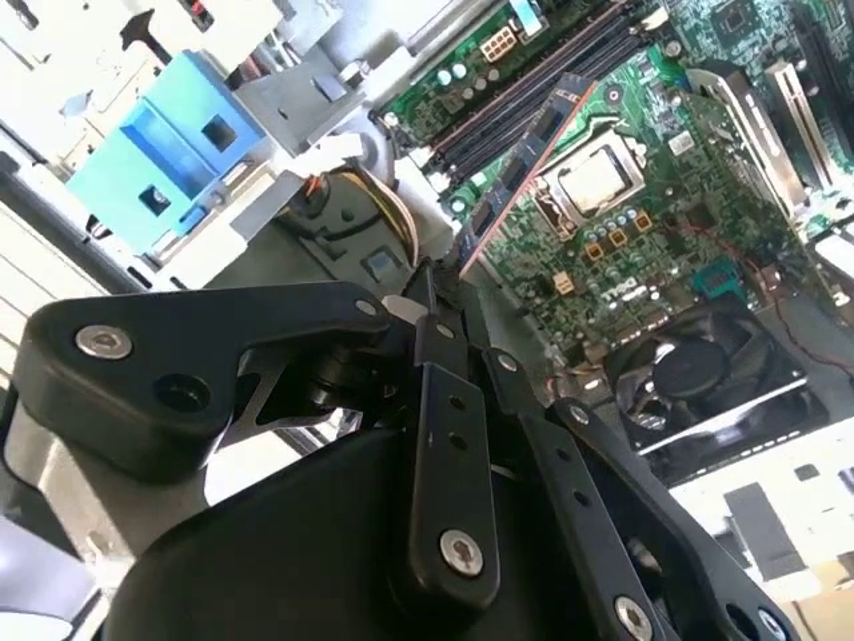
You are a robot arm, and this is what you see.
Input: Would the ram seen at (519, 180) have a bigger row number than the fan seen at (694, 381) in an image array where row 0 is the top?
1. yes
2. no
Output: 2
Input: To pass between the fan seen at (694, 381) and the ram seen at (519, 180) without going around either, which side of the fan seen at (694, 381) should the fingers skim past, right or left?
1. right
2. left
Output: 2
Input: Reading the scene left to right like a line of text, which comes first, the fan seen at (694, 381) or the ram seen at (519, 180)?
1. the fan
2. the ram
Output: 2
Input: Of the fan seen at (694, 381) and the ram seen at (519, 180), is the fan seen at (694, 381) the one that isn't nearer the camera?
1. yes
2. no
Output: 1
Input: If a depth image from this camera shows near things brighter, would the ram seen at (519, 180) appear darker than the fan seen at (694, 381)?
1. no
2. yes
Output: 1
